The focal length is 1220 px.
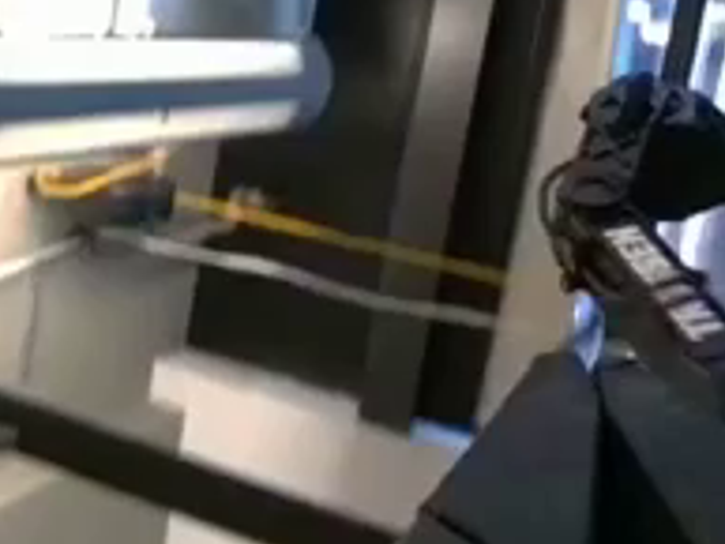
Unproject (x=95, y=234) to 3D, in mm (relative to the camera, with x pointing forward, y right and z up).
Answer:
(3790, -793, 120)

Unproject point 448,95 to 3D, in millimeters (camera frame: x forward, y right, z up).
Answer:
(3766, 277, 552)

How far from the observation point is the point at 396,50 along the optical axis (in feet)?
12.478

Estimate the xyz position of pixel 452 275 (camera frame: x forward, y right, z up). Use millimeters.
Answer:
(3942, 301, -8)

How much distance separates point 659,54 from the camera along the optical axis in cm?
352.8

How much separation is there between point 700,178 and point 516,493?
638 mm

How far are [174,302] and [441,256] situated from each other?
965 millimetres

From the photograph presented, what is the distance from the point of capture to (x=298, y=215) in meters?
4.069

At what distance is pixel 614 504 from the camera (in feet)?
0.293

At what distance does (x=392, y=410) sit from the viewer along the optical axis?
4.125 m

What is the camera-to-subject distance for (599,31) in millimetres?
3586

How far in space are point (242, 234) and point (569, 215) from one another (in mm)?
3578

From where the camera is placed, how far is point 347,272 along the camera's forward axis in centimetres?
404.8

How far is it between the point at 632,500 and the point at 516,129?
372.5 cm

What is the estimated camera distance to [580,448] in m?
0.085

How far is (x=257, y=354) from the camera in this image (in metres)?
4.266
